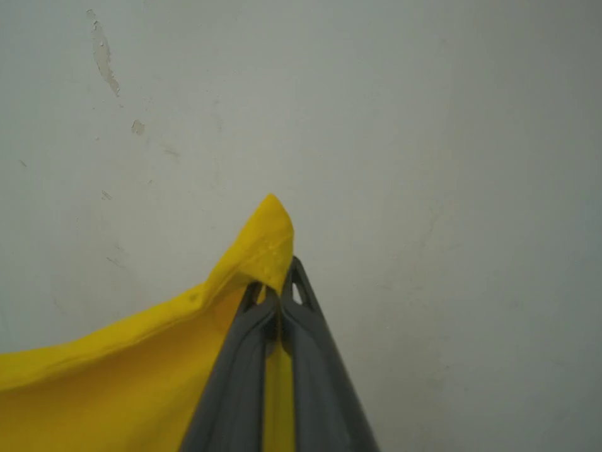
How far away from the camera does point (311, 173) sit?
33.9 centimetres

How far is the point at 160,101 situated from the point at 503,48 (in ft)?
1.116

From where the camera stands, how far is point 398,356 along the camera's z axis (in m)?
0.400

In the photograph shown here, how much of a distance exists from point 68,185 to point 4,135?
0.380ft

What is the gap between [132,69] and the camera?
0.331 metres

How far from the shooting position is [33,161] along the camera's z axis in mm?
374

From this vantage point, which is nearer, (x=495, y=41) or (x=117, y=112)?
(x=495, y=41)

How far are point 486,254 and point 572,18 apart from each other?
0.220m

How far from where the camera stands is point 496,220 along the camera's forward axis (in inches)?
13.06

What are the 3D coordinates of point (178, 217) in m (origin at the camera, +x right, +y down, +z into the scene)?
(-0.151, -0.010, 0.372)

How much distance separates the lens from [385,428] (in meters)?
0.445

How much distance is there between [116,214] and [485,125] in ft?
1.401

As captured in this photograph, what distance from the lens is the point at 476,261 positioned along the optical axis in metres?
0.348

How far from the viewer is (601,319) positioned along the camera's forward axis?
1.161 ft

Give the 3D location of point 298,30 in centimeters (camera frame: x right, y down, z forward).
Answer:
(-0.3, -18.9, 29.7)

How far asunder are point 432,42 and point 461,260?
0.725 ft

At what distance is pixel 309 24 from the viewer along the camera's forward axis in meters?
0.292

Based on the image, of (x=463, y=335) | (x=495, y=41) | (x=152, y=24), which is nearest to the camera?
(x=495, y=41)

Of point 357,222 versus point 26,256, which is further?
point 26,256

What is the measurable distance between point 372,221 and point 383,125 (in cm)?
10.1

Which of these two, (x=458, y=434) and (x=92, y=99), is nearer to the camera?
(x=92, y=99)

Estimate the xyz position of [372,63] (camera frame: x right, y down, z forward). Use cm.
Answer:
(6.8, -15.6, 30.0)

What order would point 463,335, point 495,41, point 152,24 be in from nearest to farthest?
1. point 495,41
2. point 152,24
3. point 463,335
